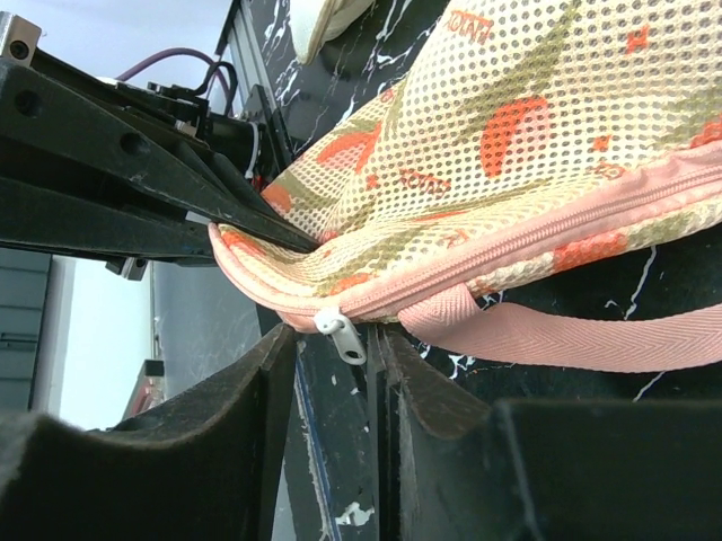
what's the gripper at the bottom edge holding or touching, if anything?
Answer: Apparently a white zipper pull
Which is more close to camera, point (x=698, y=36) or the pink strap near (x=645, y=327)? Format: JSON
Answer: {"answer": "point (x=698, y=36)"}
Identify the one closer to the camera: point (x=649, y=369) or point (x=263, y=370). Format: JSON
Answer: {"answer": "point (x=263, y=370)"}
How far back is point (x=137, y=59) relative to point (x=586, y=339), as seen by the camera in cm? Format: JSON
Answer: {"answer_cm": 56.0}
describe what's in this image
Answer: A black gripper in the foreground is at the white pull of a patterned mesh pouch with pink zipper trim, while another black gripper pinches the pouch's corner.
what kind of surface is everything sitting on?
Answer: Black marble-look surface with white veins
